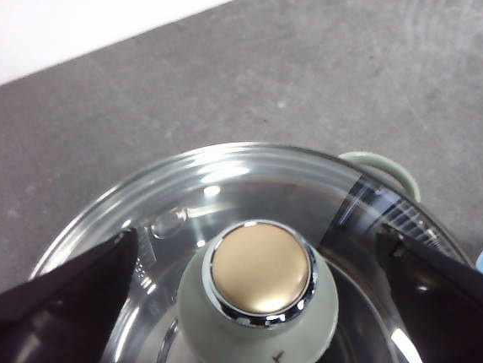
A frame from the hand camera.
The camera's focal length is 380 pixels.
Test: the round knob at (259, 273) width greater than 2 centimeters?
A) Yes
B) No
A
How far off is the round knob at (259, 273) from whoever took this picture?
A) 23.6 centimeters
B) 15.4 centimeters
B
